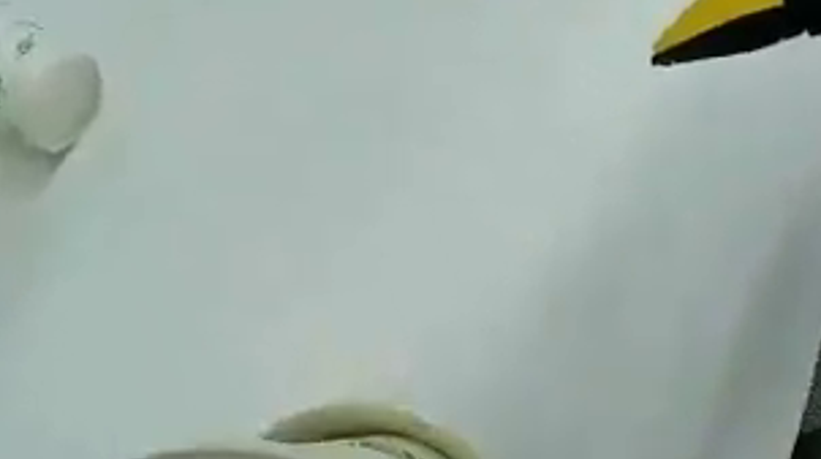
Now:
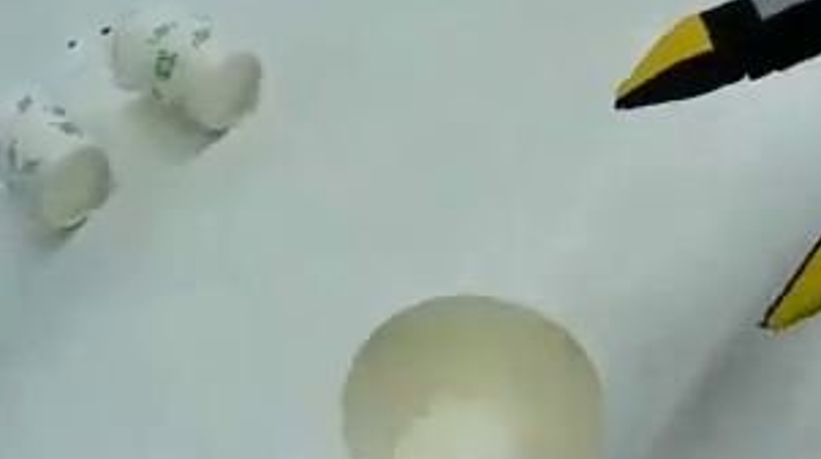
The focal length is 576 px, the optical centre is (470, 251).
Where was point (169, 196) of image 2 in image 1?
[23, 239]
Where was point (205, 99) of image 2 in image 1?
[39, 119]
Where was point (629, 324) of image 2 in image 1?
[558, 316]
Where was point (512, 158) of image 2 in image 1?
[398, 128]
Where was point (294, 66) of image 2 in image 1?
[140, 52]
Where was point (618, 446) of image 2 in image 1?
out of view
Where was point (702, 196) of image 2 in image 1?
[627, 145]
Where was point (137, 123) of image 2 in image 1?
out of view
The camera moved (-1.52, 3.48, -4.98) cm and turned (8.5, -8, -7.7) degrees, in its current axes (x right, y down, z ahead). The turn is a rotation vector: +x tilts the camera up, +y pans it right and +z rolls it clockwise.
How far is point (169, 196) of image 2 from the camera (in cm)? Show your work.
In image 1: (23, 239)
Lens distortion: too large to triangulate
Estimated depth ≈ 30.9 cm
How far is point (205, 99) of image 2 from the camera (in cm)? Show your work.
In image 1: (39, 119)
Lens distortion: too large to triangulate
Estimated depth ≈ 30.8 cm
